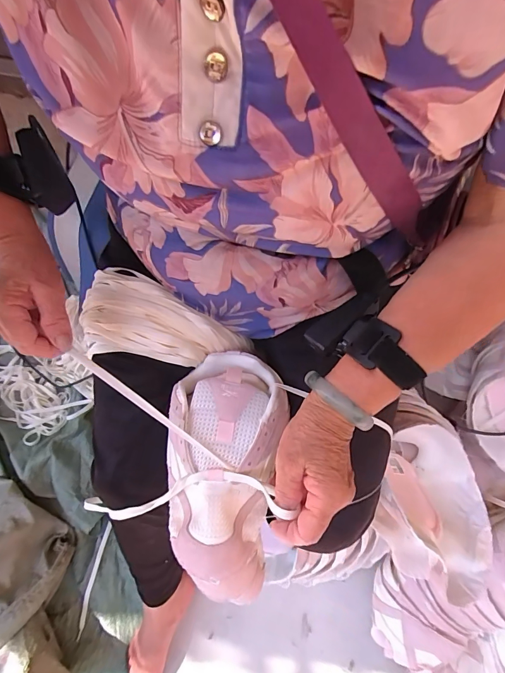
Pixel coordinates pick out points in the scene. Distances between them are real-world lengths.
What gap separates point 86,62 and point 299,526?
1.071 feet

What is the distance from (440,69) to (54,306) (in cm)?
30.1

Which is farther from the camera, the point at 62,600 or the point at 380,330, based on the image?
the point at 62,600

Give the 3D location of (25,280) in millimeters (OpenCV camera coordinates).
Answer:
(-191, -45, 293)

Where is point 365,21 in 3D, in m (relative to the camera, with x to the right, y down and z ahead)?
(0.047, -0.133, 0.166)

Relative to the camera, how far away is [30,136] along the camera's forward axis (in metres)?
0.33

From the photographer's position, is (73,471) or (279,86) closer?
(279,86)

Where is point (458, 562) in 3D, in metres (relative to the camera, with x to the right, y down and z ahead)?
(0.235, 0.262, 0.407)

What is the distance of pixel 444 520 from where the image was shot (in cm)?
44.5

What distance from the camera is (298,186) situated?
22.4 cm

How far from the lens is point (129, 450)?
372mm

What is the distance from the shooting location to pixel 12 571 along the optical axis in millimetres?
539

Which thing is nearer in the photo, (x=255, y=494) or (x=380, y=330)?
(x=380, y=330)

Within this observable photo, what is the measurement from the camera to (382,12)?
0.16 meters

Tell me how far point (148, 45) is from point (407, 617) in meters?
0.73

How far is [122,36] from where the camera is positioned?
0.19 metres

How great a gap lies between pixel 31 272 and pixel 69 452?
0.47m

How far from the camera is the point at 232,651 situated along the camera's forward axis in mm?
603

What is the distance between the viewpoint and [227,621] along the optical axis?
2.050 ft

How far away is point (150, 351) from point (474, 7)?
0.33 metres

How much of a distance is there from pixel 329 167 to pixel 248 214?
0.197 ft

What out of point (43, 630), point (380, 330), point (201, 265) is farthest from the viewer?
point (43, 630)

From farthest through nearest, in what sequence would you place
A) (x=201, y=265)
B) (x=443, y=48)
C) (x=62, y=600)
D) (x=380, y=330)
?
(x=62, y=600) > (x=201, y=265) > (x=380, y=330) > (x=443, y=48)
